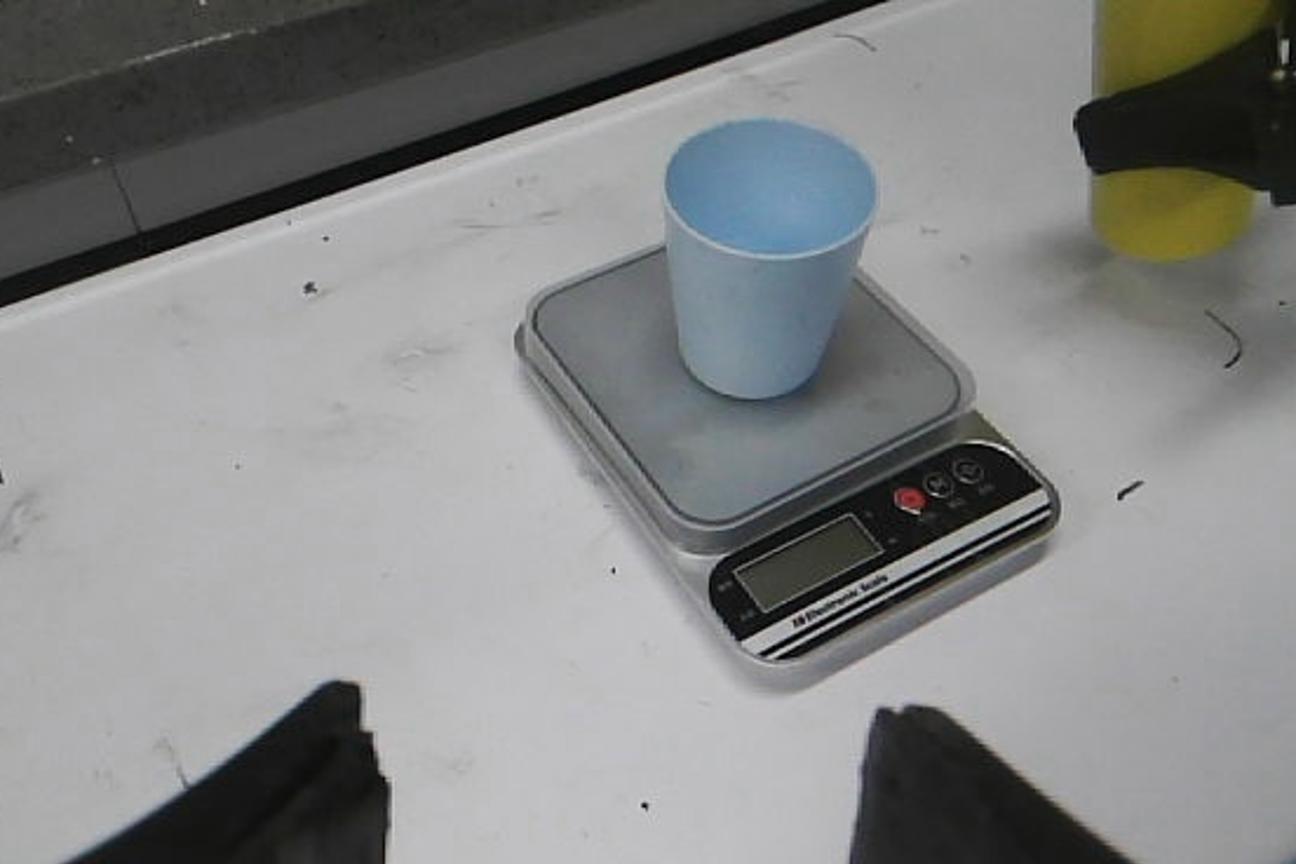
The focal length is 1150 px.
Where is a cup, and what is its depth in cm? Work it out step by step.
Position in the image: (768, 193)
Opposite edges: (771, 118), (771, 395)
Span in pixels = 395 - 118 = 277 px
Real span ≈ 10.1 cm
Distance = focal length × real span / span in pixels = 1150 × 10.1 / 277 = 41.9 cm
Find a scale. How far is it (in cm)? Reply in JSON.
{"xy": [832, 515], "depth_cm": 43.6}
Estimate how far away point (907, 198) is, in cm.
58.8
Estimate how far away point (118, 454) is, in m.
0.482
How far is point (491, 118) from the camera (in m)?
0.618
